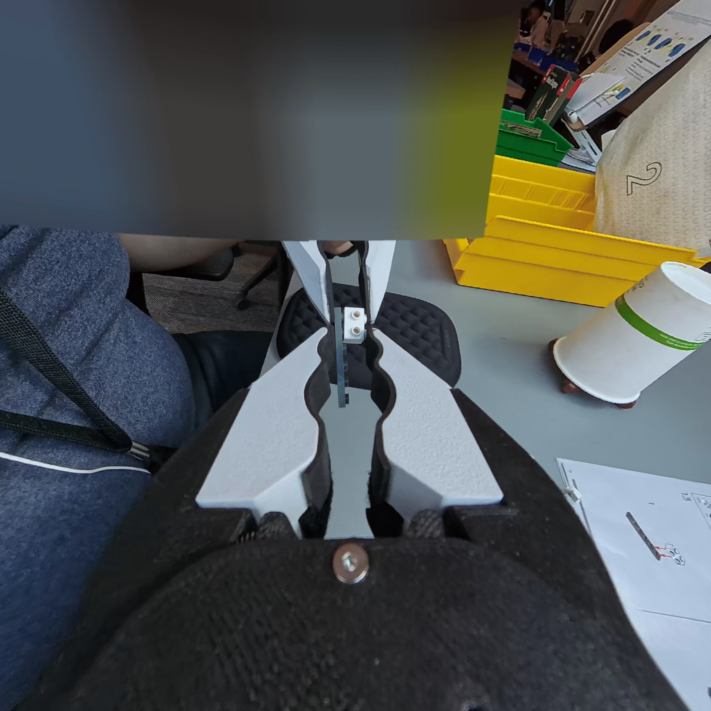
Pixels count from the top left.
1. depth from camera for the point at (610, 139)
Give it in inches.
approx. 18 in
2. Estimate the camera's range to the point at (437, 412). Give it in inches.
approx. 3 in
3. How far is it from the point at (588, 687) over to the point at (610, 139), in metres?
approx. 0.68 m
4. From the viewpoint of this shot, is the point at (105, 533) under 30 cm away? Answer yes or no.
yes
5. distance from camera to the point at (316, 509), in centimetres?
approx. 20 cm
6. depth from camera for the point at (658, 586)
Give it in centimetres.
approx. 21 cm
